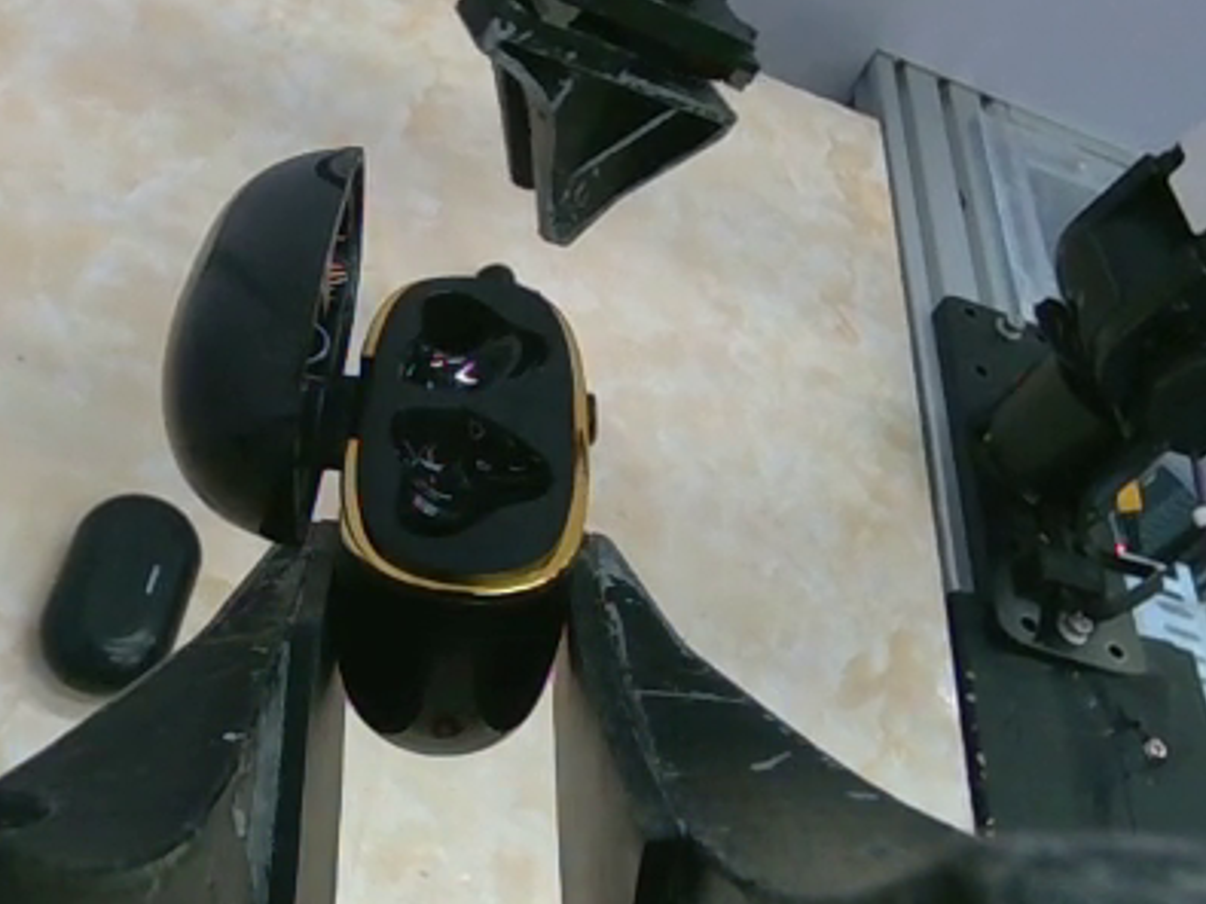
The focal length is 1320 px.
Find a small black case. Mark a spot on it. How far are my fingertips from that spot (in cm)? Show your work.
Where the fingertips would meet: at (445, 568), depth ≈ 14.9 cm
Small black case: at (114, 603), depth ≈ 38.3 cm
Forward = object depth − fingertip depth = 38.3 − 14.9 = 23.4 cm
Right of the fingertips ≈ -9.6 cm
Down from the fingertips ≈ 4.1 cm
Distance = √(forward² + right² + down²) = √(23.4² + (-9.6)² + 4.1²) = 25.6 cm
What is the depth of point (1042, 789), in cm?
48.2
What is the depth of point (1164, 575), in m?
0.561
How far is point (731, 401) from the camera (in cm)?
56.3
